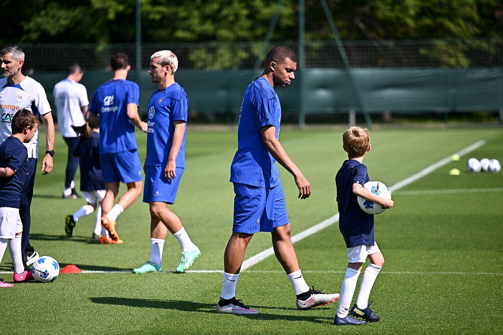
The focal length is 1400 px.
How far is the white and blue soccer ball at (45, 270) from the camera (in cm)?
1303.1
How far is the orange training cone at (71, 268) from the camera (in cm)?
1410.2
